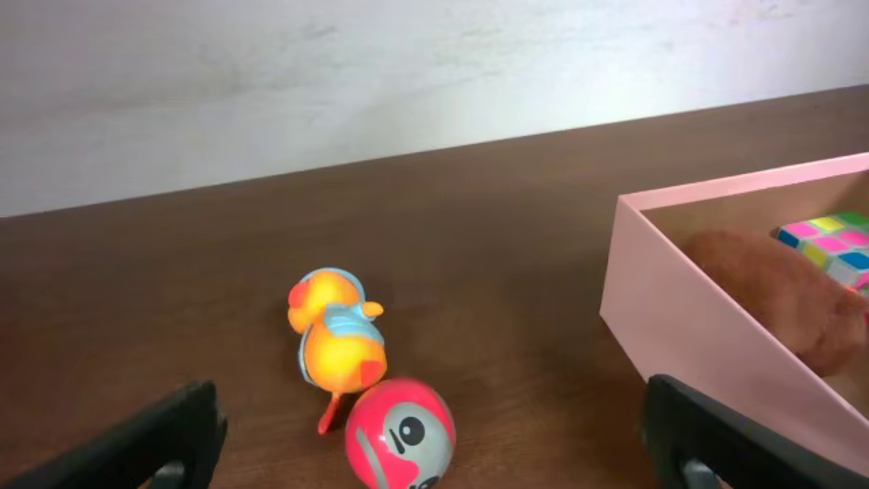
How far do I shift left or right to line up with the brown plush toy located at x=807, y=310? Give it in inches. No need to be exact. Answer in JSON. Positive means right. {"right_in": 8}
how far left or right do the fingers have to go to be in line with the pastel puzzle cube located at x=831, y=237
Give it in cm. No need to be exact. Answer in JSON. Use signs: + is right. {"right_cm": 26}
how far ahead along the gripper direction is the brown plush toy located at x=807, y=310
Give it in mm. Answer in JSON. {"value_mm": 115}
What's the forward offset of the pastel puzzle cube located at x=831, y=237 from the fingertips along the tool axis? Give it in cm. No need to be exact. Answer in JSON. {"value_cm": 19}
